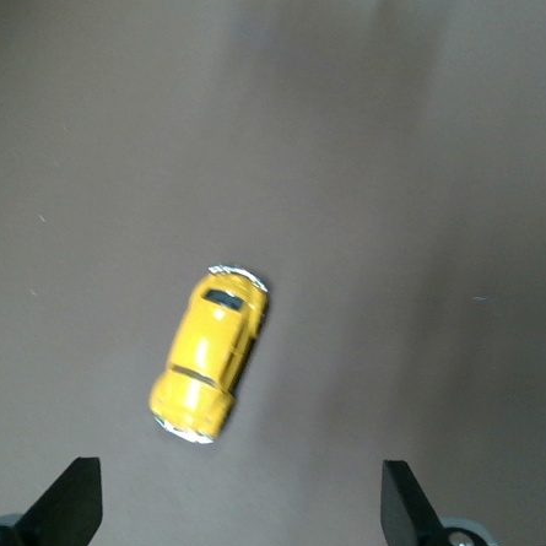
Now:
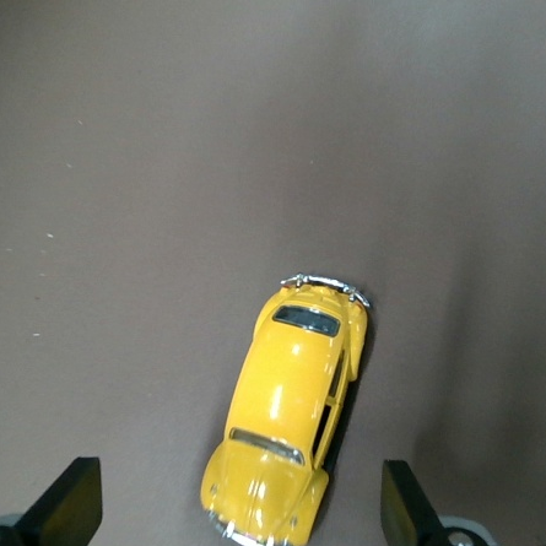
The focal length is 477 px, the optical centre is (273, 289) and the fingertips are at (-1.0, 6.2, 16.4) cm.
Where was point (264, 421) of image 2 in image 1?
[192, 361]
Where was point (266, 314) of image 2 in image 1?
[198, 293]
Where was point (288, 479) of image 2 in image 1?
[206, 396]
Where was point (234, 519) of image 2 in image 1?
[171, 416]
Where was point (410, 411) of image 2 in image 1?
[288, 360]
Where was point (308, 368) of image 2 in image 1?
[222, 331]
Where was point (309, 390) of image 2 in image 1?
[222, 345]
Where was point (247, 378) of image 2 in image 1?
[182, 334]
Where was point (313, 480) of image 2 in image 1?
[222, 398]
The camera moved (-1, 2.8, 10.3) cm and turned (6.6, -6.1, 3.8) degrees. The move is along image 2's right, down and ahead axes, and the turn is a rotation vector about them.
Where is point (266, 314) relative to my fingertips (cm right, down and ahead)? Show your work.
Same point in image 1: (198, 293)
Lens distortion: small
Corrected for the turn = (198, 293) rotated by (-6.6, 6.1, -3.8) degrees = (251, 351)
Parallax in y = 351 − 314 = 37 px
Pixels from centre = 351 − 289 = 62 px
Depth = (focal length × move down − pixels from centre × move ahead) / parallax = (477 × 2.8 − 62 × 10.3) / 37 = (1335.6 − 638.6) / 37 = 697 / 37 = 18.8 cm
Right of the camera = (x − centre x) × depth / focal length = (266 − 273) × 18.8 / 477 = -0.3 cm
Down from the camera = (y − centre y) × depth / focal length = (314 − 289) × 18.8 / 477 = 1.0 cm
Offset = (right, down, depth) − fingertips = (-0.3, 1.0, 18.8) − (-1.0, 6.2, 16.4) = (0.7, -5.2, 2.4) cm
Would the fingertips close on that exact spot? no
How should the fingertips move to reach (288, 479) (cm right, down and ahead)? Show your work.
Same point in image 1: (206, 396)
Lens distortion: small
Corrected for the turn = (206, 396) rotated by (-6.6, 6.1, -3.8) degrees = (265, 457)
Parallax in x = 265 − 288 = -23 px
Pixels from centre = 265 − 273 = -8 px
Depth = (focal length × move right − pixels from centre × move ahead) / parallax = (477 × (-1) − (-8) × 10.3) / (-23) = (-477 − (-82.4)) / (-23) = -394.6 / (-23) = 17.2 cm
Right of the camera = (x − centre x) × depth / focal length = (288 − 273) × 17.2 / 477 = 0.5 cm
Down from the camera = (y − centre y) × depth / focal length = (479 − 289) × 17.2 / 477 = 6.9 cm
Offset = (right, down, depth) − fingertips = (0.5, 6.9, 17.2) − (-1.0, 6.2, 16.4) = (1.5, 0.7, 0.8) cm
Would the fingertips close on that exact spot? maybe
